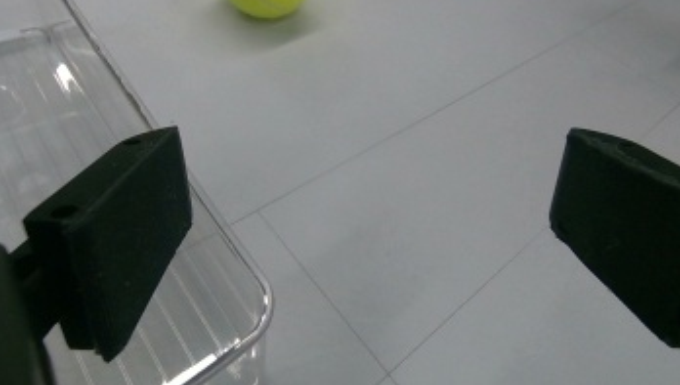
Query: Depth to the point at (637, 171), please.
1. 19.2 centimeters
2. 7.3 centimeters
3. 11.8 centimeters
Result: 2
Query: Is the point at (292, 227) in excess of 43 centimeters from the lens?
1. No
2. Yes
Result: 1
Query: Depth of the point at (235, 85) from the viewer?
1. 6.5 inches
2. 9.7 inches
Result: 2
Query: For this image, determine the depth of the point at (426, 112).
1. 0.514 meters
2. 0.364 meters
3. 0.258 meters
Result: 3
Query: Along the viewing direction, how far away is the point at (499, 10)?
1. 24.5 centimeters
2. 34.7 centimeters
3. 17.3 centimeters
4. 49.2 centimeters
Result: 2
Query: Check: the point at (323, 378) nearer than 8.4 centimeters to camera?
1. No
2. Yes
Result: 1
